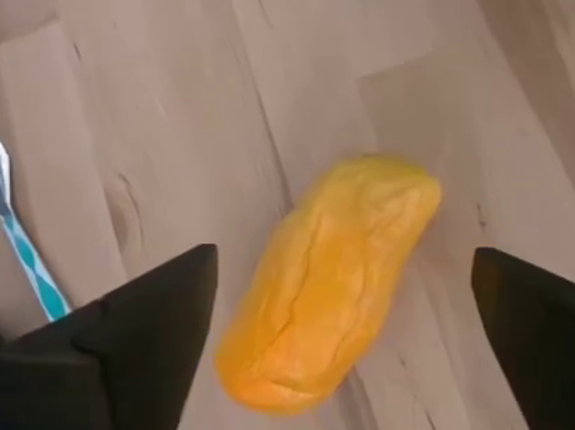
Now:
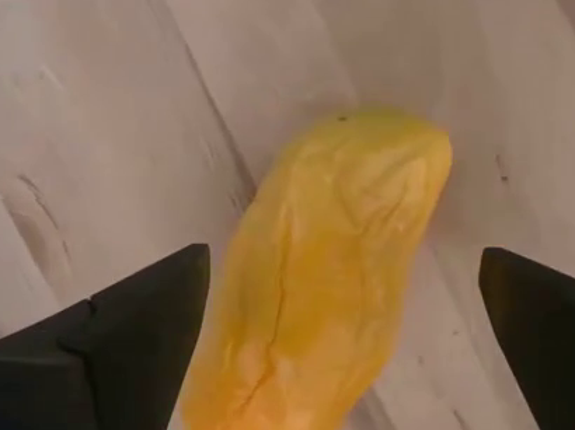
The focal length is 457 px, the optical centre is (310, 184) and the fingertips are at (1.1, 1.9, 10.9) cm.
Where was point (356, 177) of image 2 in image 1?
[369, 195]
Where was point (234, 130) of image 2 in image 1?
[284, 159]
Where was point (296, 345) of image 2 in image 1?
[312, 306]
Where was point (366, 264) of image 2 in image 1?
[369, 254]
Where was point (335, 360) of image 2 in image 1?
[338, 324]
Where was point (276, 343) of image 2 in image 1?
[298, 302]
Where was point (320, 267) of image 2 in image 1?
[336, 252]
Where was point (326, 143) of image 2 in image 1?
[352, 168]
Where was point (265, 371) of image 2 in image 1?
[287, 321]
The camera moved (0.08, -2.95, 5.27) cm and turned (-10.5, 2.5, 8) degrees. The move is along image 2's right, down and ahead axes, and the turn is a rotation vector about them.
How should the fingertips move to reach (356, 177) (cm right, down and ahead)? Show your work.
In image 1: (369, 195)
Lens distortion: small
With the camera's turn undone = (369, 195) rotated by (10.5, -2.5, -8) degrees = (345, 104)
Parallax in y = 104 - 177 = -73 px
Pixels from centre = 104 - 184 = -80 px
Depth = (focal length * move down - pixels from centre * move ahead) / parallax = (457 * (-2.95) - (-80) * 5.27) / (-73) = (-1348.15 - (-421.6)) / (-73) = -926.55 / (-73) = 12.7 cm
Right of the camera = (x - centre x) * depth / focal length = (356 - 310) * 12.7 / 457 = 1.3 cm
Down from the camera = (y - centre y) * depth / focal length = (177 - 184) * 12.7 / 457 = -0.2 cm
Offset = (right, down, depth) - fingertips = (1.3, -0.2, 12.7) - (1.1, 1.9, 10.9) = (0.2, -2.1, 1.8) cm
Between the fingers? no
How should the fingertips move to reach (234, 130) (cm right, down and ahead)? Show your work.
In image 1: (284, 159)
Lens distortion: small
With the camera's turn undone = (284, 159) rotated by (10.5, -2.5, -8) degrees = (254, 79)
Parallax in y = 79 - 130 = -51 px
Pixels from centre = 79 - 184 = -105 px
Depth = (focal length * move down - pixels from centre * move ahead) / parallax = (457 * (-2.95) - (-105) * 5.27) / (-51) = (-1348.15 - (-553.35)) / (-51) = -794.8 / (-51) = 15.6 cm
Right of the camera = (x - centre x) * depth / focal length = (234 - 310) * 15.6 / 457 = -2.6 cm
Down from the camera = (y - centre y) * depth / focal length = (130 - 184) * 15.6 / 457 = -1.8 cm
Offset = (right, down, depth) - fingertips = (-2.6, -1.8, 15.6) - (1.1, 1.9, 10.9) = (-3.7, -3.7, 4.7) cm
Between the fingers? no
